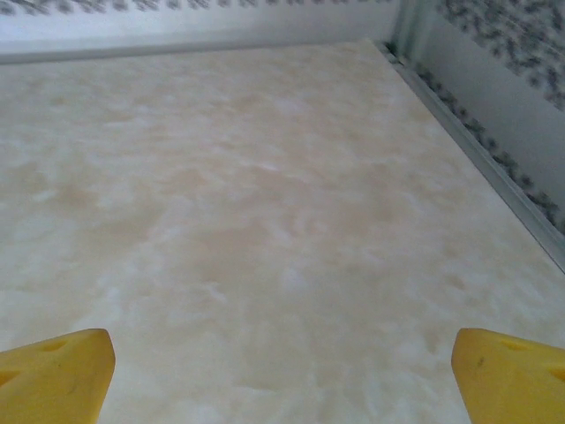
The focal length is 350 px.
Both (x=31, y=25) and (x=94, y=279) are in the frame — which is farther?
(x=31, y=25)

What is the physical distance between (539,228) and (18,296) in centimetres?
37.1

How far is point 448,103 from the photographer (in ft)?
1.434

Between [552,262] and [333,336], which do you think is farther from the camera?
[552,262]

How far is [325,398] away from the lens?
0.184m

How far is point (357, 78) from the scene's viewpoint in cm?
40.1

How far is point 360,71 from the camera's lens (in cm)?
41.1

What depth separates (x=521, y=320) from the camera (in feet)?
0.716

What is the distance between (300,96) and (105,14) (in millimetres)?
250

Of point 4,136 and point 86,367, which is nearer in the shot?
point 86,367

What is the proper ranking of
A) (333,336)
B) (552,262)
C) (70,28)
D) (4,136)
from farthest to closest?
1. (70,28)
2. (4,136)
3. (552,262)
4. (333,336)

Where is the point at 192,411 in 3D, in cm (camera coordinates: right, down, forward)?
(-4.7, 10.1, 17.8)

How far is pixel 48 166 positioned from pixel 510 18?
0.448m

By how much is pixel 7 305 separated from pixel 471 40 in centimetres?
49.4

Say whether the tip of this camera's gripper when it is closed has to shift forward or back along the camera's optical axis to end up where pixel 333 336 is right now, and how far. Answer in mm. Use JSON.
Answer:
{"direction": "forward", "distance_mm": 113}

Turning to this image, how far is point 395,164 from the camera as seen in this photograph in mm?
308

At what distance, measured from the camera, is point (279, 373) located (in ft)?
0.629

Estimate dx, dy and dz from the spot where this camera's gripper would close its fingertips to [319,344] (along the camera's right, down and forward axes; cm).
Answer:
(2.1, 4.0, 11.0)

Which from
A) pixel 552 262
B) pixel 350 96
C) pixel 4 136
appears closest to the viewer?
pixel 552 262

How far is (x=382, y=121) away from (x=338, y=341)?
0.232 meters

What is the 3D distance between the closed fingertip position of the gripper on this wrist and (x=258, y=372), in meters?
0.112

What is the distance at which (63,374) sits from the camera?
0.073m

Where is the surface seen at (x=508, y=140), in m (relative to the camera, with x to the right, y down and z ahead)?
(0.235, -0.079, 0.356)

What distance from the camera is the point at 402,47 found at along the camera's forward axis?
0.484 meters

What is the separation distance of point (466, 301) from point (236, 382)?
0.506ft

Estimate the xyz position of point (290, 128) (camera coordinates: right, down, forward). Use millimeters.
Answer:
(7, -84, 334)

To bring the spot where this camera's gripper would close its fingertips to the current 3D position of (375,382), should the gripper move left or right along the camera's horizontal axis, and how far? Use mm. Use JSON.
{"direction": "right", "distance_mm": 51}
